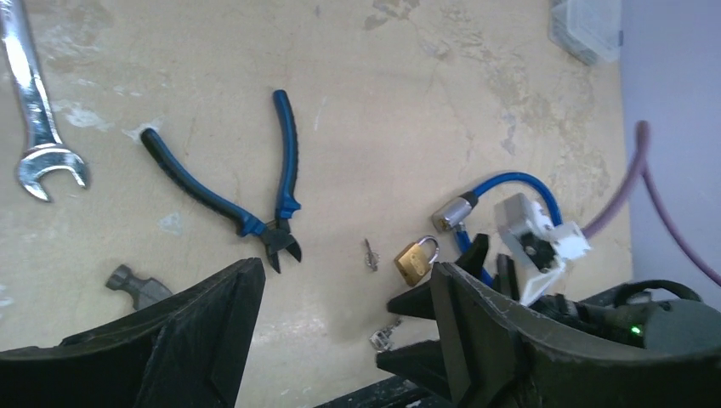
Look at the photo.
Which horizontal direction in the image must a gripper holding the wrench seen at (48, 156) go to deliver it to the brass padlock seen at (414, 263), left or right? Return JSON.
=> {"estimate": "right"}
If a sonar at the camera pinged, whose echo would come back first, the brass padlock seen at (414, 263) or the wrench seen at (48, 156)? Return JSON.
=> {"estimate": "the wrench"}
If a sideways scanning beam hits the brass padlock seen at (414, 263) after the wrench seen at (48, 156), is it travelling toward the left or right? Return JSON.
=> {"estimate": "right"}
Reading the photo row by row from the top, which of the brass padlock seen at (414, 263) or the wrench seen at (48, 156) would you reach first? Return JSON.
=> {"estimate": "the wrench"}
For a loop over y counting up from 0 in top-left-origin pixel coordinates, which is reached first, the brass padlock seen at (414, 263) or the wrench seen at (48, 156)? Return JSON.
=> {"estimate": "the wrench"}
